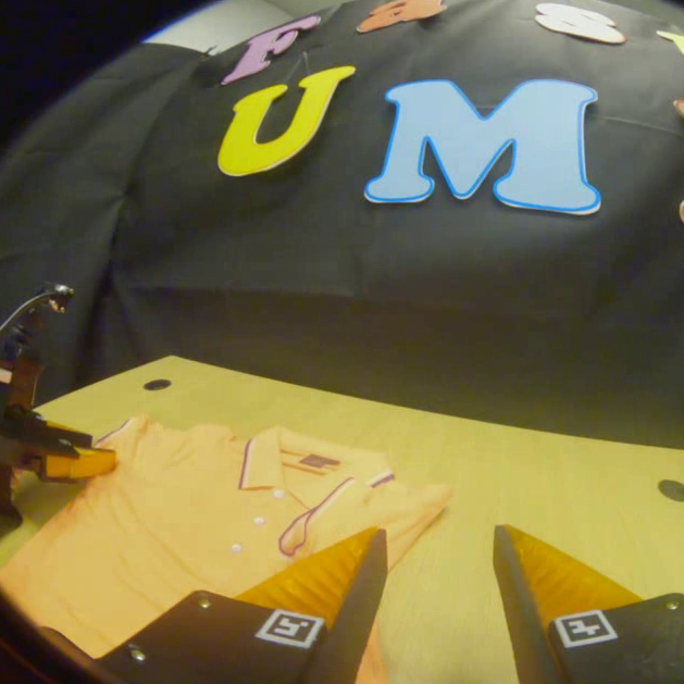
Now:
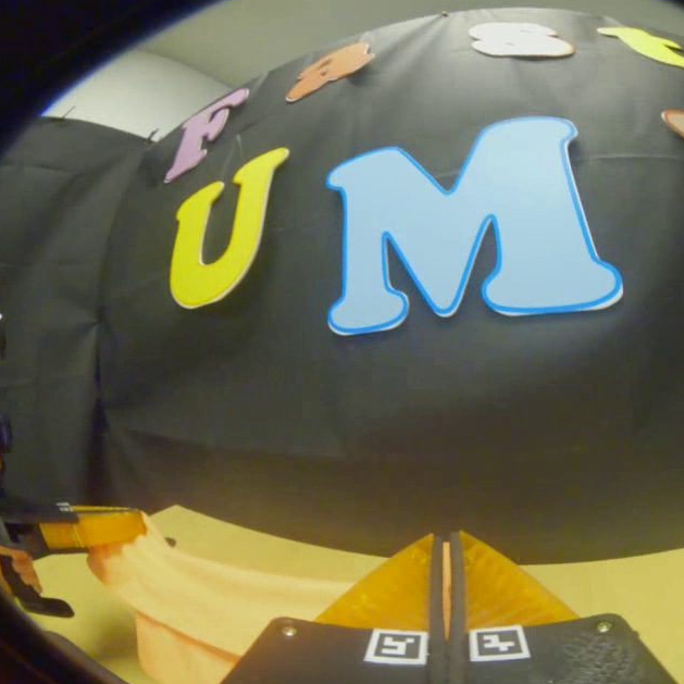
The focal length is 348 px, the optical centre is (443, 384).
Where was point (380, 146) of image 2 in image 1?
[435, 78]
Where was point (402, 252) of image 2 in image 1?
[437, 152]
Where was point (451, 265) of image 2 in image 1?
[474, 166]
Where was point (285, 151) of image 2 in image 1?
[352, 69]
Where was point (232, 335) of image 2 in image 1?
[272, 200]
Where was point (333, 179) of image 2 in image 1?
[390, 95]
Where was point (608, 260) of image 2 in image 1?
[593, 184]
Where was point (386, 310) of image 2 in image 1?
[415, 188]
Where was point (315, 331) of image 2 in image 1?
[349, 198]
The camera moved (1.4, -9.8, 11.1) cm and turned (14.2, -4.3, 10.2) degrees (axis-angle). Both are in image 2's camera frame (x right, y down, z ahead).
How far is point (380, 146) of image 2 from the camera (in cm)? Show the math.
Match in image 1: (435, 78)
Lens distortion: too large to triangulate
Depth ≈ 38.6 cm
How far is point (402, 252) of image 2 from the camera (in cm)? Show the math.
Match in image 1: (437, 152)
Lens distortion: too large to triangulate
Depth ≈ 39.0 cm
